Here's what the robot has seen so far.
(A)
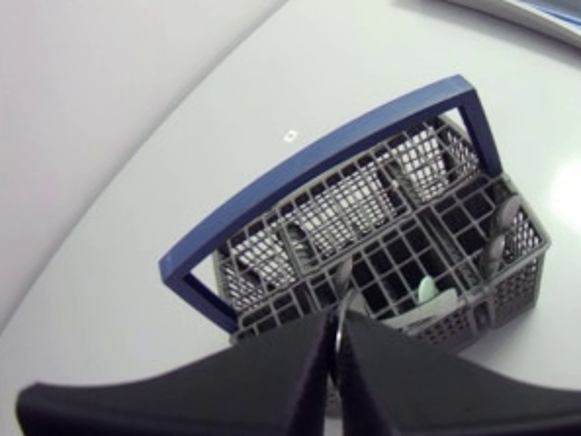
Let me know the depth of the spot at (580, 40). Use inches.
Estimated at 15.7in.
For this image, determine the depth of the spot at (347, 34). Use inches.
It's roughly 24.6in from the lens.
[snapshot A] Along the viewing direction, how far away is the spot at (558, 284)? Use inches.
13.0in from the camera.
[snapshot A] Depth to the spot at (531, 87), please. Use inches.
Approximately 17.1in.
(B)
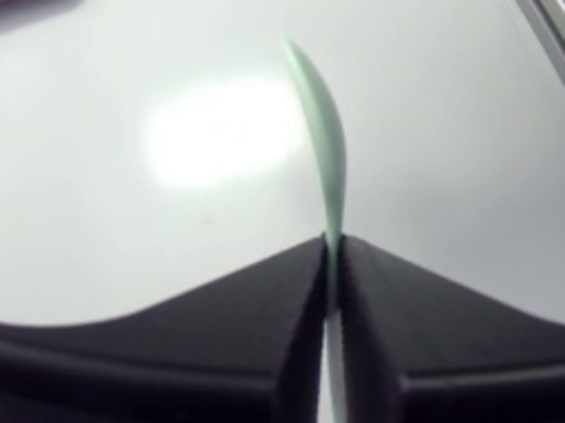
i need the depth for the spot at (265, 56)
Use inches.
The spot at (265, 56) sits about 11.4in away.
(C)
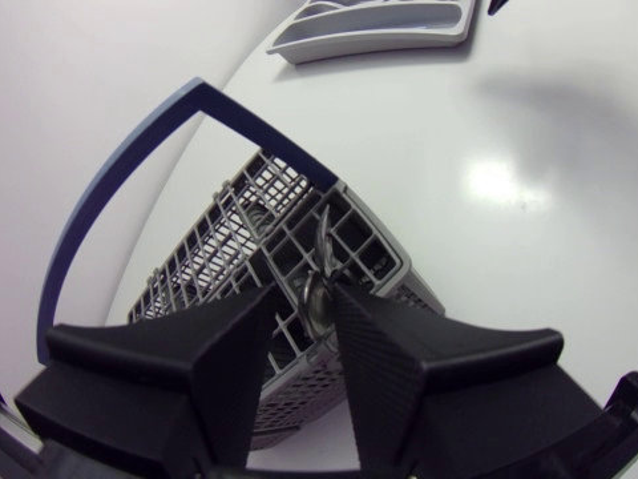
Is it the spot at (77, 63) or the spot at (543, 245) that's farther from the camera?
The spot at (77, 63), it's more distant.
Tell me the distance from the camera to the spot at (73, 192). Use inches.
The depth is 18.2in.
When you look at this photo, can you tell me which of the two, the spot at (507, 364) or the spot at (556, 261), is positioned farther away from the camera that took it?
The spot at (556, 261), I'd say.
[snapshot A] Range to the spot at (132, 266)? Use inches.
Close to 23.0in.
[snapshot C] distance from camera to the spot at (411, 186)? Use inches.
The spot at (411, 186) sits about 10.6in away.
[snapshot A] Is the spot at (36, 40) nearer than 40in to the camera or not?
yes
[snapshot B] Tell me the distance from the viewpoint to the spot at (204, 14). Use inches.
12.1in from the camera.
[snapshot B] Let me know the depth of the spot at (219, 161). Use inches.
That's 10.6in.
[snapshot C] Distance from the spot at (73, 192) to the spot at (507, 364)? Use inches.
Close to 27.2in.
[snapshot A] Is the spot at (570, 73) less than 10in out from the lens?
no
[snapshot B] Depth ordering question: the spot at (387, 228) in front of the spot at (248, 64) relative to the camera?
yes
